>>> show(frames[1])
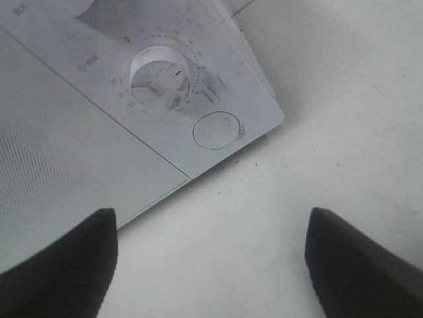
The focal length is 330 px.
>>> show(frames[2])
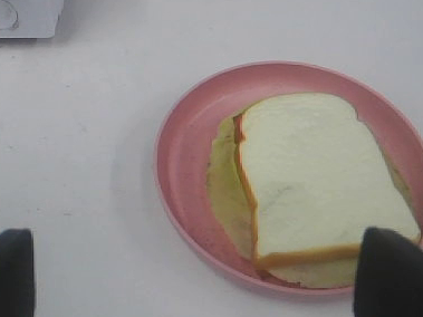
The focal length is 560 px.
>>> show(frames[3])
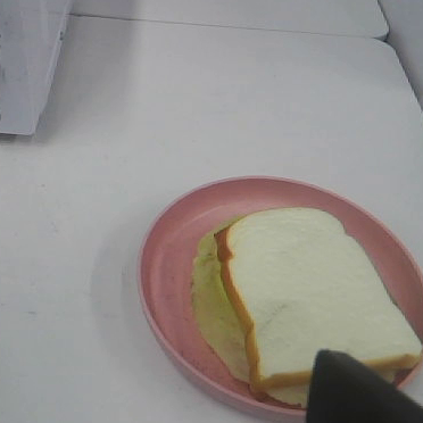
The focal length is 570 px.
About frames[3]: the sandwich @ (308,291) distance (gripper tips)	27.7 centimetres
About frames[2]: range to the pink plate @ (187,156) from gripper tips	32.1 centimetres
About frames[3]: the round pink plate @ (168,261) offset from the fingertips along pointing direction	30.6 centimetres
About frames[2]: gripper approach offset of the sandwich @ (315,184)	23.6 centimetres
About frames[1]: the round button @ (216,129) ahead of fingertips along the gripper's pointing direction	13.4 centimetres
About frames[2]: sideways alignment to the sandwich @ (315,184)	right: 8.5 centimetres
